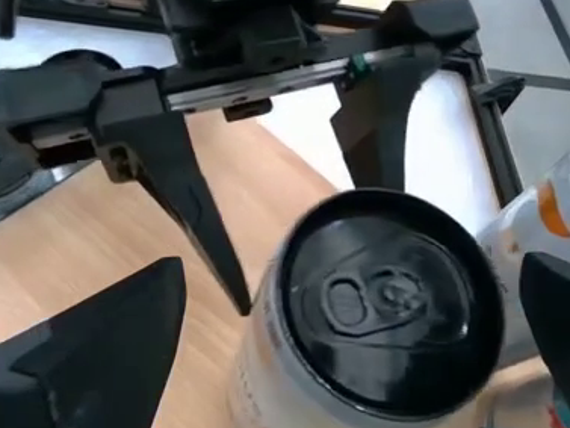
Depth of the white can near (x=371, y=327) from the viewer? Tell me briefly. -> Its depth is about 10.6 centimetres.
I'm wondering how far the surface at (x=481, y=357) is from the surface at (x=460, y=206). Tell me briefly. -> ~42.3 centimetres
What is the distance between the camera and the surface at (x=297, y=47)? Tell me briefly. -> Roughly 16.6 centimetres from the viewpoint.
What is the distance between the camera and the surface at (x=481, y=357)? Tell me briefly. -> Estimated at 10.7 centimetres.
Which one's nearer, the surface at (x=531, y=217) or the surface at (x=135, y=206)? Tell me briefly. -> Going with the surface at (x=531, y=217).
